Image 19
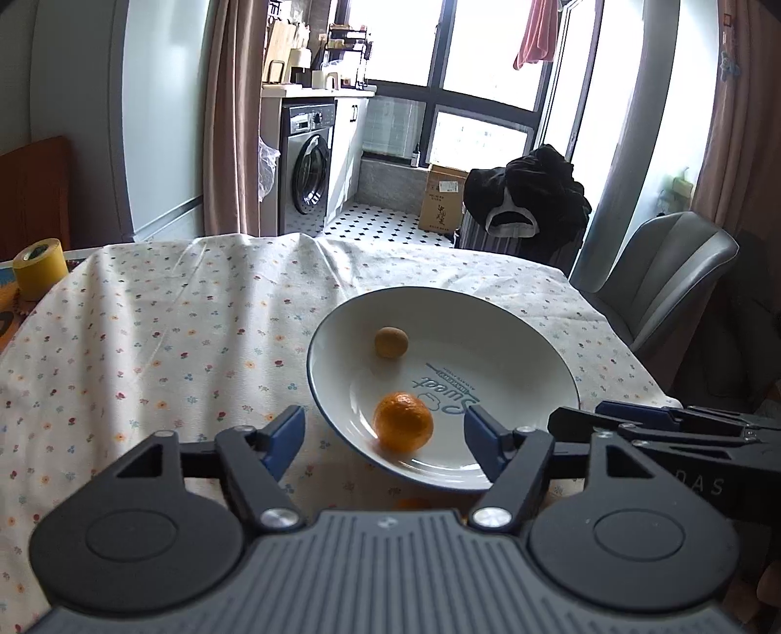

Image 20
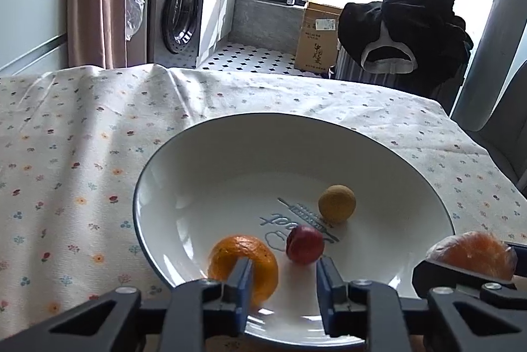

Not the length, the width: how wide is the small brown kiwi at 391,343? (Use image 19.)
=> 2.8 cm
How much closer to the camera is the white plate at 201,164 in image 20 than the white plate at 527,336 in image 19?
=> 4.7 cm
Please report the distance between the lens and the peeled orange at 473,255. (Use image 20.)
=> 16.9 cm
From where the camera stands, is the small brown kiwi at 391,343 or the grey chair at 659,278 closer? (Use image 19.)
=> the small brown kiwi
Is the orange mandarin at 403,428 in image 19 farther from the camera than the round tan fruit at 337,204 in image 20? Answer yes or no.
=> no
